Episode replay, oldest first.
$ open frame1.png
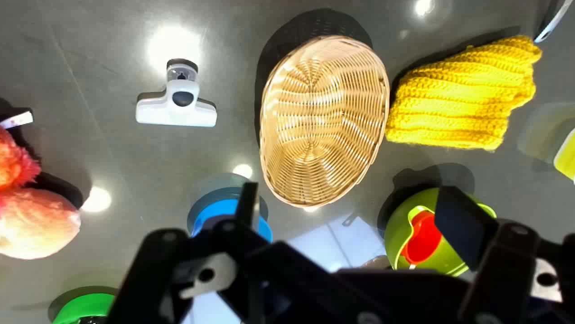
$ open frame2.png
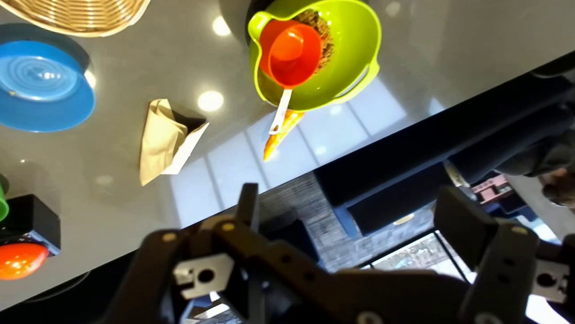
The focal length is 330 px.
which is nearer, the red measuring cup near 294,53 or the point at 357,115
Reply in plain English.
The red measuring cup near 294,53, by the look of it.
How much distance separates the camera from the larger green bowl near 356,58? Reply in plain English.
Looks like 50.9 cm.
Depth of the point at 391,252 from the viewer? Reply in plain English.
It's 337.1 cm away.
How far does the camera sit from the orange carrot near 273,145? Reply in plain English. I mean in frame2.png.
65.9 cm.
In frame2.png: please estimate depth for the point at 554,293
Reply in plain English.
It's 11.4 cm away.
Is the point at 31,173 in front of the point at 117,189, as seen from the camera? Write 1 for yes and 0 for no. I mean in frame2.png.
1
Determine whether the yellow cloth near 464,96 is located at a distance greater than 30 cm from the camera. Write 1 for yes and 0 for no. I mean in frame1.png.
1
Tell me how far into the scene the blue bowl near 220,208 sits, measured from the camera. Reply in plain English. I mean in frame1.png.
Maybe 46.2 cm.
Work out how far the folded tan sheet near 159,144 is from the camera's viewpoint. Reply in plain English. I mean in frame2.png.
About 56.4 cm from the camera.
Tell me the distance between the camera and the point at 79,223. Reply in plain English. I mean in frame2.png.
That's 67.8 cm.
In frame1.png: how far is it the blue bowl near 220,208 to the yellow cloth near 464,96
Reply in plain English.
That's roughly 35.8 cm.
